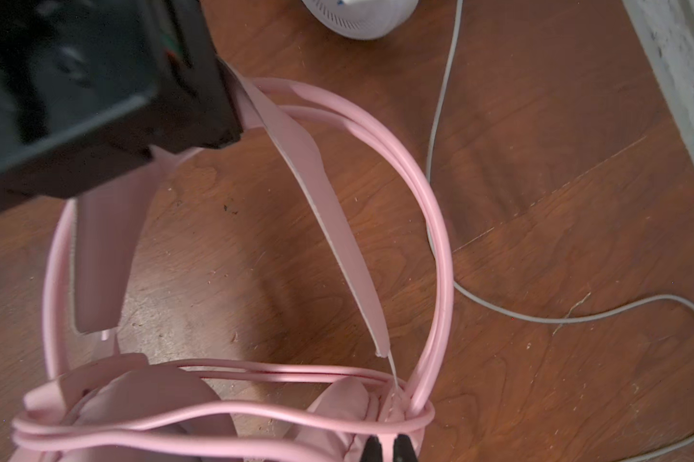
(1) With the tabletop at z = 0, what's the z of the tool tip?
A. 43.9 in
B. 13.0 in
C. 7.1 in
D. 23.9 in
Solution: C. 7.1 in
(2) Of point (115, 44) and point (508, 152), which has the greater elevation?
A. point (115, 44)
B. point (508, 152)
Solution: A. point (115, 44)
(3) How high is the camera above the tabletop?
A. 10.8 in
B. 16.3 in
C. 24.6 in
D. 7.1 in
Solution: A. 10.8 in
